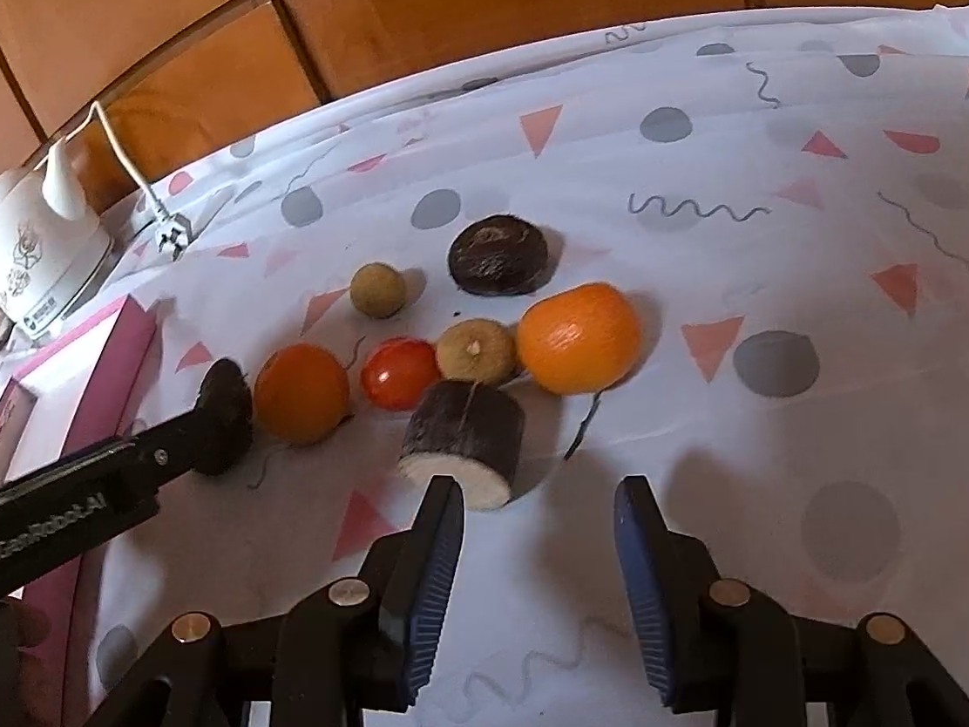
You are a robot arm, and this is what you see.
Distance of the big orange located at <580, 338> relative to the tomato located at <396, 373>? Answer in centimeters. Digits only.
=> 6.8
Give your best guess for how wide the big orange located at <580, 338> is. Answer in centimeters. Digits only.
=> 4.0
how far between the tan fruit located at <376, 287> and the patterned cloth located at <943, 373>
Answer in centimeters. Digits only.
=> 23.1
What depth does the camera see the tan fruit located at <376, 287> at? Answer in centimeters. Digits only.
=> 23.1
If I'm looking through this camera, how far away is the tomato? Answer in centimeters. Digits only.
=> 18.7
